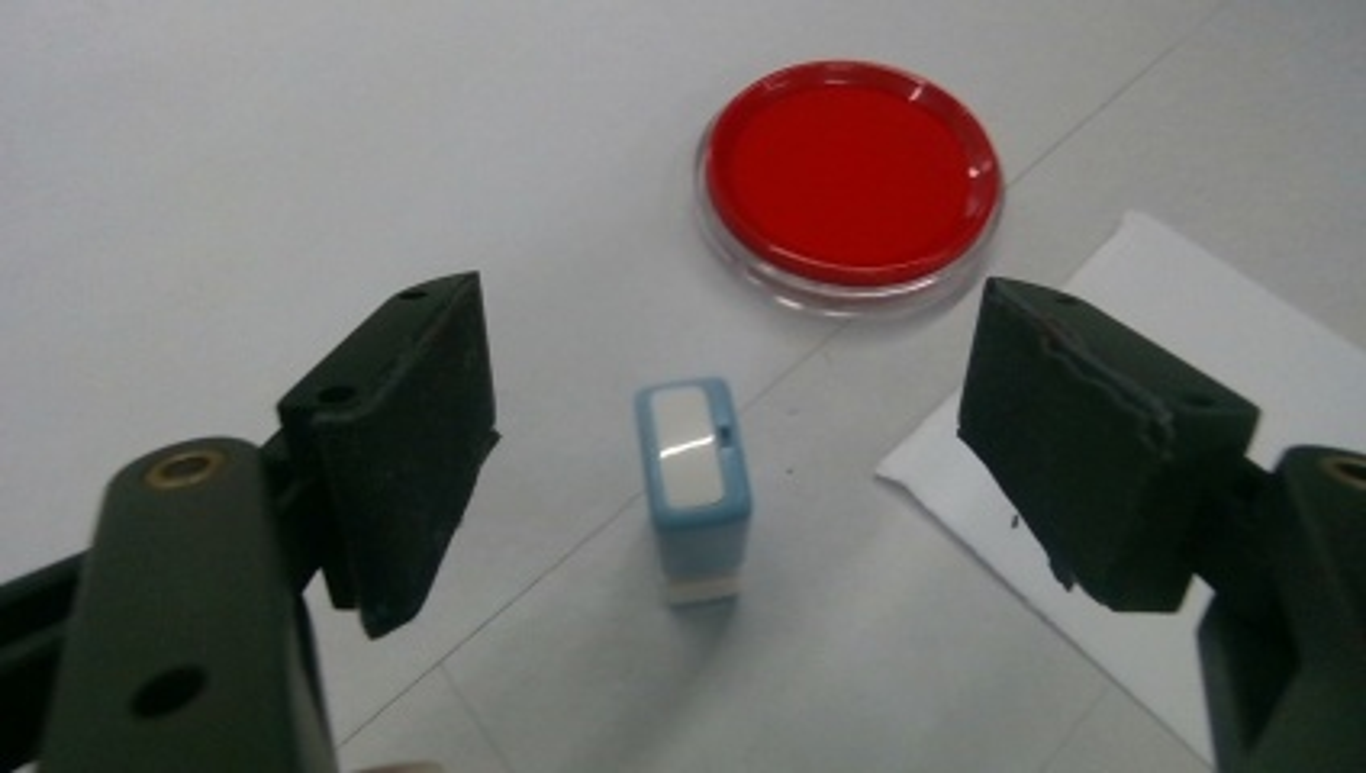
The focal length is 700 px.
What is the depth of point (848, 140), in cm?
18.7
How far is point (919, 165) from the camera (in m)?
0.182
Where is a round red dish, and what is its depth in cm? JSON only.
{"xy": [852, 169], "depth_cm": 18.3}
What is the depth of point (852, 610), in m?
0.145
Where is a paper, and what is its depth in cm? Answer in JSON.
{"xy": [1151, 281], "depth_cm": 17.9}
